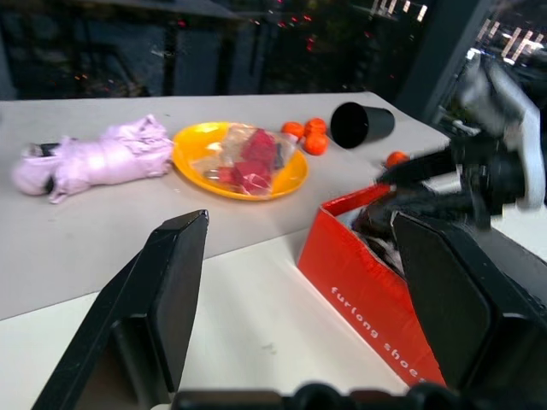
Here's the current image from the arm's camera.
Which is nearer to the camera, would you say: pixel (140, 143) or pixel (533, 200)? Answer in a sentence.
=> That's pixel (533, 200).
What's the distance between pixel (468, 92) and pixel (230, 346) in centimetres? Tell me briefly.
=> Just about 24.1 cm.
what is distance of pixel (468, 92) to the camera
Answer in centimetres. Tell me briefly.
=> Roughly 20.6 cm from the viewpoint.
